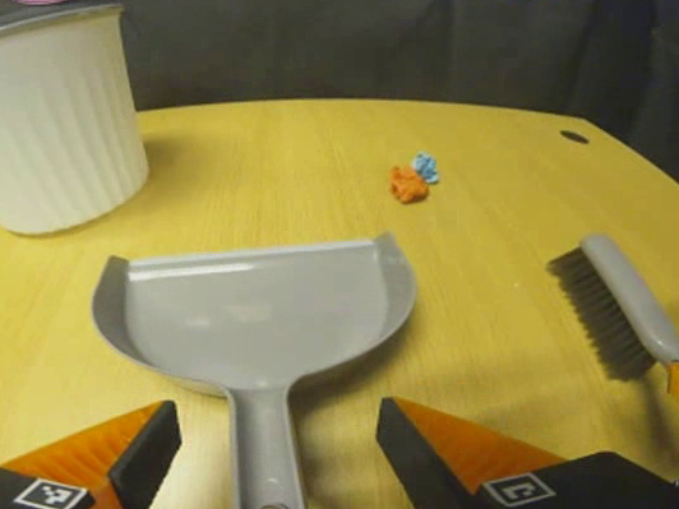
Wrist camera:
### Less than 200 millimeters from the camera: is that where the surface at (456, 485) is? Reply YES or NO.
YES

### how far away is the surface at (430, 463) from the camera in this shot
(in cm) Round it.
about 9 centimeters

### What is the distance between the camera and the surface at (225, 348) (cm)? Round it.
about 19 centimeters

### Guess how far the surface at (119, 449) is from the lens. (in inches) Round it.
about 3 inches

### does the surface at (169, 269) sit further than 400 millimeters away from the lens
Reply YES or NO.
NO

